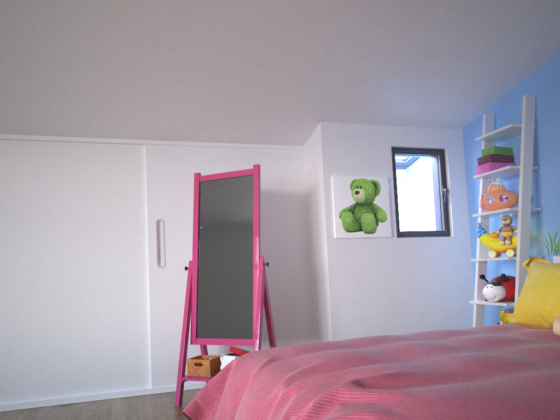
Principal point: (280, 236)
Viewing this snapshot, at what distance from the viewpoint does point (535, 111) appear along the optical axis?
10.3 feet

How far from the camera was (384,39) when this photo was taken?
8.76 ft

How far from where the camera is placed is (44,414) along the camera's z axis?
2899 millimetres

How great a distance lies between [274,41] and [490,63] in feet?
4.59

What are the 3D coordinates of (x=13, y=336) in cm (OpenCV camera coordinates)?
(-170, 64, 309)

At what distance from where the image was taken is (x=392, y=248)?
3545mm

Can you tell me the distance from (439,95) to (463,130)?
638 millimetres

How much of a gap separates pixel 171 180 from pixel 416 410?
2703 mm

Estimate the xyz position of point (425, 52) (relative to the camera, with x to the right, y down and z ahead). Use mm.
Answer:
(852, -1075, 2830)

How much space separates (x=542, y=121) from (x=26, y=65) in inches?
121

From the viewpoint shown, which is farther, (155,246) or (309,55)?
(155,246)

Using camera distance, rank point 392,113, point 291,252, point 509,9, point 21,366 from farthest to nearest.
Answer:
point 291,252, point 392,113, point 21,366, point 509,9

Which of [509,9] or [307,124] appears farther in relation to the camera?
[307,124]

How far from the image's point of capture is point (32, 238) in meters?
3.17

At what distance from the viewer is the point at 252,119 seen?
3.32 m

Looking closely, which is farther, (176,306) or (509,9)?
(176,306)

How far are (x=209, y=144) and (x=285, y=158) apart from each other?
600 millimetres

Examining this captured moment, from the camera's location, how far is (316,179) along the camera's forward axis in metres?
3.54

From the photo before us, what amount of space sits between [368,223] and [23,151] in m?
2.39

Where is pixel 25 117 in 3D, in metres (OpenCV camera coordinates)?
(-1.57, -0.74, 2.99)

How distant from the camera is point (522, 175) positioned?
3046mm

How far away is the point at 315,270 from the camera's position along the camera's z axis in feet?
11.8

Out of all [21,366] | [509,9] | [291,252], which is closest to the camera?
[509,9]
